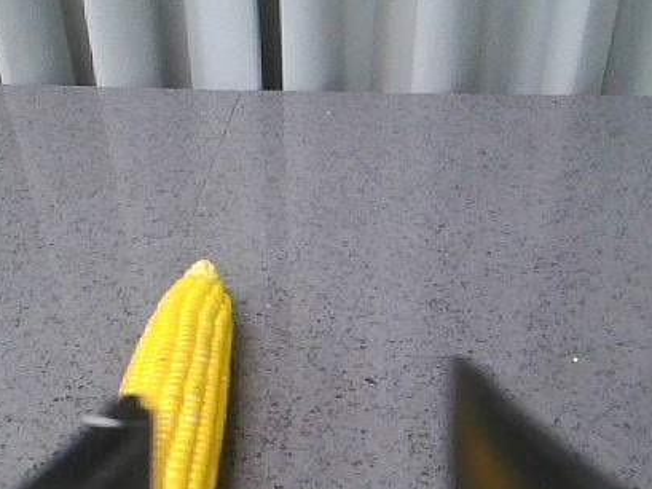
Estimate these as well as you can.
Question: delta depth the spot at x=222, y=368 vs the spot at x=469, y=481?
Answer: Roughly 24.9 centimetres

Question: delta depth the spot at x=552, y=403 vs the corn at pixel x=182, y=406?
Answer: Roughly 6.8 centimetres

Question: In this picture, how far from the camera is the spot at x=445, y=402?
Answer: Roughly 38.7 centimetres

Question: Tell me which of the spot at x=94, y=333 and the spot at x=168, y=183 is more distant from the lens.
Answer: The spot at x=168, y=183

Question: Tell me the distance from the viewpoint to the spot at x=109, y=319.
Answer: Roughly 43.6 centimetres

